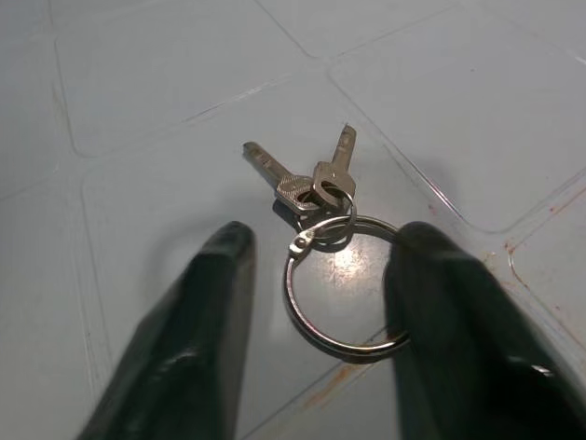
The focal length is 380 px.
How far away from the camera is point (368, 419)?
0.294ft

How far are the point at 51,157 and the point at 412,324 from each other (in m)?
0.137

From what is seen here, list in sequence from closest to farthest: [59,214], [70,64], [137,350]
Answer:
[137,350]
[59,214]
[70,64]

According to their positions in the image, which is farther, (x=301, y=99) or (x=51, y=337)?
(x=301, y=99)

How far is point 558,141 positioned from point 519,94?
1.09 inches

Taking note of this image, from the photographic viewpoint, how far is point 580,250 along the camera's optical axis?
11.5 centimetres

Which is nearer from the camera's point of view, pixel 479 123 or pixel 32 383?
pixel 32 383

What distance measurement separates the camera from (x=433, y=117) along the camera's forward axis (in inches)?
5.78

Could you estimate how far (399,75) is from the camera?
0.164m

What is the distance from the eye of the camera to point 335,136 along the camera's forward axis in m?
0.141

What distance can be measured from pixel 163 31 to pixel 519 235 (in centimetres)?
18.6

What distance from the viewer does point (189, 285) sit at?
0.071 meters

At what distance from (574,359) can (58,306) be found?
137mm

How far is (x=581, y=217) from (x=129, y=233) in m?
0.144

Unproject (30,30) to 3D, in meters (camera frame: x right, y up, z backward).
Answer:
(-0.140, 0.101, -0.200)

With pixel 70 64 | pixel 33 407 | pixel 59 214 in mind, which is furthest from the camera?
pixel 70 64

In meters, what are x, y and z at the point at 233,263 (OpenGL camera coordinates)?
(-0.013, -0.009, -0.079)

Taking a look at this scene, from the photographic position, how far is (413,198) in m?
0.124

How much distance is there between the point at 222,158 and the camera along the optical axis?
0.136 metres

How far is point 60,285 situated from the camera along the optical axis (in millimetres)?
111

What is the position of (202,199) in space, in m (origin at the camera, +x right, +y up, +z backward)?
(-0.030, 0.007, -0.125)

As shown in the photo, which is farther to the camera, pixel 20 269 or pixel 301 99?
pixel 301 99

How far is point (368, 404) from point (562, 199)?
9.4 centimetres
